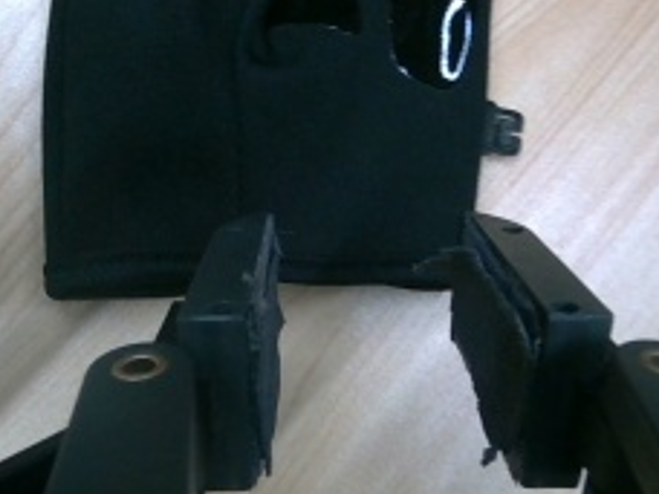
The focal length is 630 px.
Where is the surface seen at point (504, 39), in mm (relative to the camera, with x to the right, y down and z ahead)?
(44, -52, 161)

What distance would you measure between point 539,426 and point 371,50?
3.78 inches

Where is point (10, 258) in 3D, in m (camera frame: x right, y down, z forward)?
(-0.069, 0.003, 0.135)

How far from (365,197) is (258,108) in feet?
0.103

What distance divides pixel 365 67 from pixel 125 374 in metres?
0.096

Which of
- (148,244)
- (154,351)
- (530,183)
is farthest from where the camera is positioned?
(530,183)

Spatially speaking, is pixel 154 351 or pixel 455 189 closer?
pixel 154 351

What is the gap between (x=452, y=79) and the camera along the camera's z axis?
0.490 ft

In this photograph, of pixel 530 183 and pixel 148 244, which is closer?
pixel 148 244

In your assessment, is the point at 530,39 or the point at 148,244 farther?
the point at 530,39

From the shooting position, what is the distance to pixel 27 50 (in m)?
0.143

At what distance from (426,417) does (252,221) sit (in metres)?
0.066

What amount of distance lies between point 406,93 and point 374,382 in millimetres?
66

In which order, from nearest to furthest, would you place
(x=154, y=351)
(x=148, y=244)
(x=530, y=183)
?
(x=154, y=351)
(x=148, y=244)
(x=530, y=183)

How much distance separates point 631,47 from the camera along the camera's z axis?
166mm

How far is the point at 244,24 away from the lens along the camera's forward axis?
14.3cm

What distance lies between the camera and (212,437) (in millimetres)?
79

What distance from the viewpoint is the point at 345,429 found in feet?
0.454

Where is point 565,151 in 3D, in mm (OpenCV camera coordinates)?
(59, -24, 158)

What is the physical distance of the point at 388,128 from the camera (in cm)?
14.5

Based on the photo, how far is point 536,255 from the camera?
0.092 m

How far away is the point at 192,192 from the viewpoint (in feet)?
0.454

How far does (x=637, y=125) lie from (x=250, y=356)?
130 millimetres
